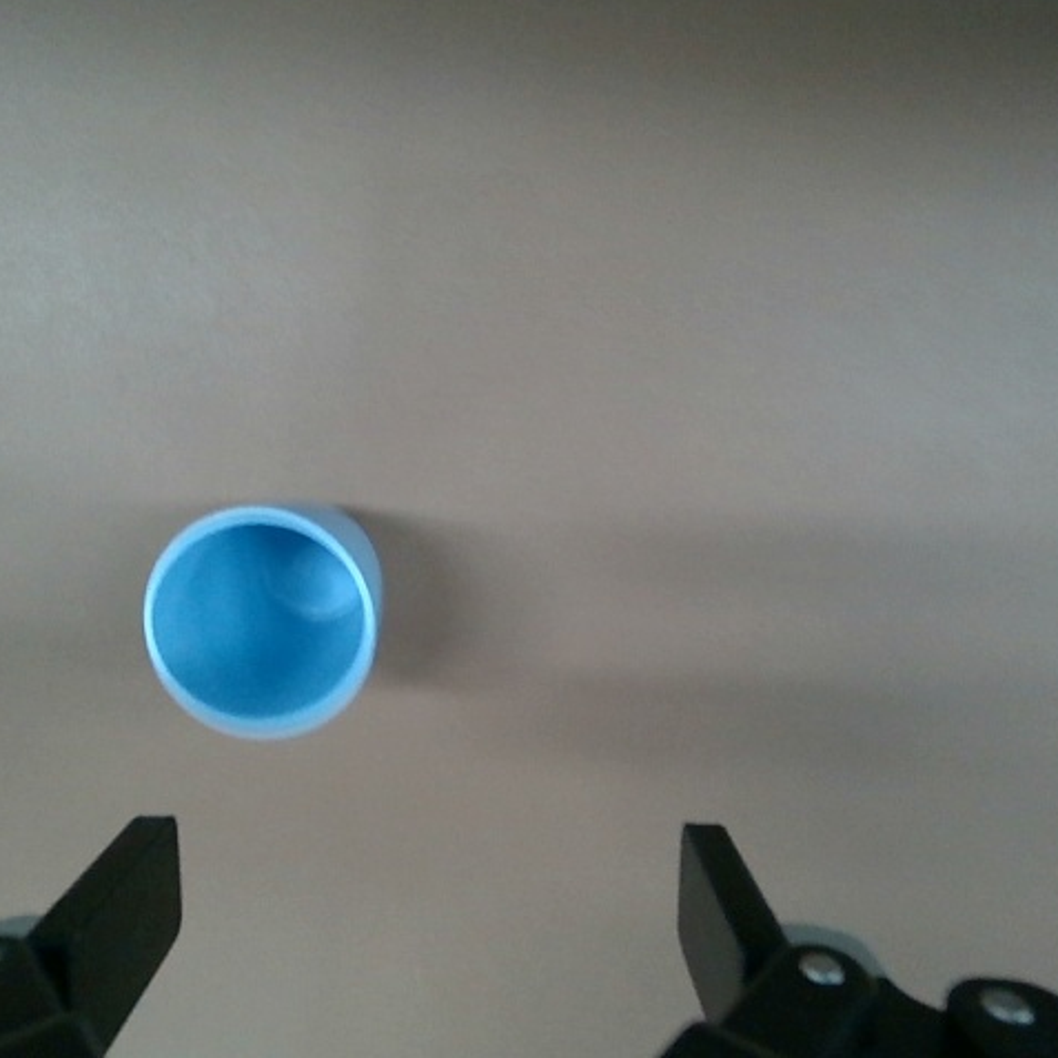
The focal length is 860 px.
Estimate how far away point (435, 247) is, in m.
0.377
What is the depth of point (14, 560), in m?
0.396
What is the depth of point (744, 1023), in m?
0.093
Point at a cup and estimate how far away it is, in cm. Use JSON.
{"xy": [260, 622], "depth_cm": 37.4}
